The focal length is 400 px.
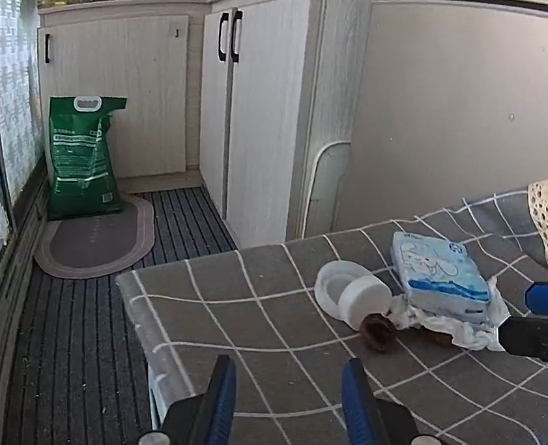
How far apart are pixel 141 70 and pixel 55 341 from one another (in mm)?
932

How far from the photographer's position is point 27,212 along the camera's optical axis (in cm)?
107.0

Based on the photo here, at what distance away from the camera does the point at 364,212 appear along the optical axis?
0.594 metres

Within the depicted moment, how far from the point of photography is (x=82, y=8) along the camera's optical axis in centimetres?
110.0

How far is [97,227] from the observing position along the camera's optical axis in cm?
121.1

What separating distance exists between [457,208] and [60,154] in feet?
4.067

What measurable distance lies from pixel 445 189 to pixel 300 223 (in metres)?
0.319

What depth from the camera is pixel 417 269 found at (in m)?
0.224

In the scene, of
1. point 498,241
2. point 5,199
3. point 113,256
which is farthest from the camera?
point 113,256

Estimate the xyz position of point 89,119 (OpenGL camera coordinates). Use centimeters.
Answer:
(-62.2, 36.1, -123.1)

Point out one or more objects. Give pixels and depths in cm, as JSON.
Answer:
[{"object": "green bag", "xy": [83, 158], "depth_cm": 122.0}, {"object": "fridge", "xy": [507, 83], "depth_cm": 31.6}, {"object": "tissue", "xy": [471, 334], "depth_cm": 19.8}, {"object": "oval mat", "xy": [96, 243], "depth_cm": 112.7}]

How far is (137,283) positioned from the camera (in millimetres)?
203

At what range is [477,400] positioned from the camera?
166mm

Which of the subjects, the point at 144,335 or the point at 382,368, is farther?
the point at 382,368

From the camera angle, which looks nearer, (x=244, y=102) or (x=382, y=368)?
(x=382, y=368)

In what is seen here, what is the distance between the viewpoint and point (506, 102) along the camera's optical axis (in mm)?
320

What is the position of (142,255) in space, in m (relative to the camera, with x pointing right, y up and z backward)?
(-0.372, -0.086, -1.090)

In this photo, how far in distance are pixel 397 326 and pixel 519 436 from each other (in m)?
0.095
